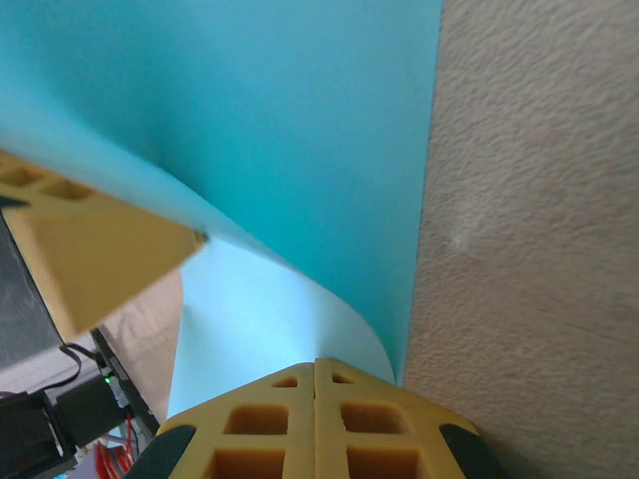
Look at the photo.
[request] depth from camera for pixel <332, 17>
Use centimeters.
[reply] Approx. 5.4 cm.
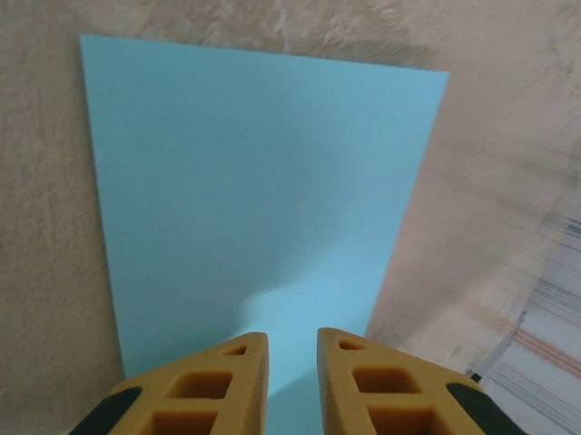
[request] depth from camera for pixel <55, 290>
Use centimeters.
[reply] Approx. 6.2 cm.
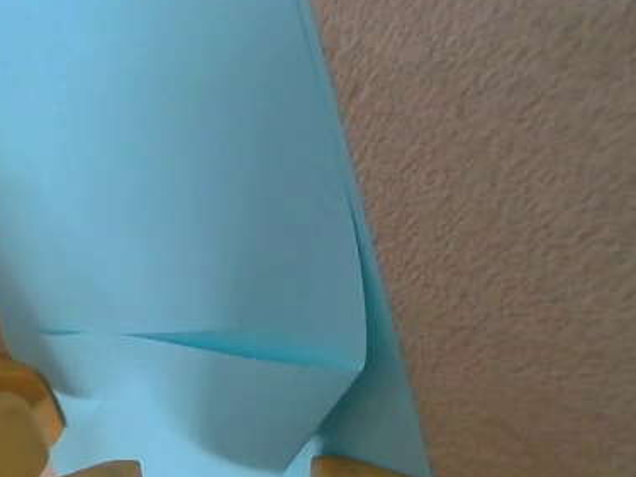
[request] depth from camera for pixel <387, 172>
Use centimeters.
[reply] Approx. 6.9 cm.
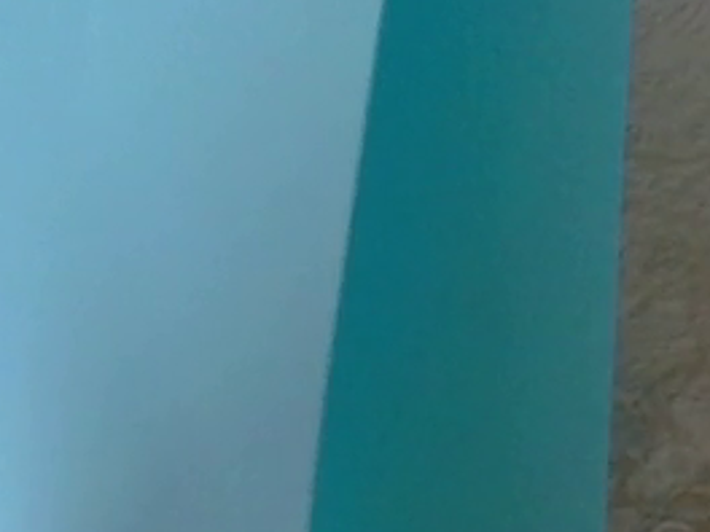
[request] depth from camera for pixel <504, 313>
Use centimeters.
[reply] Approx. 7.8 cm.
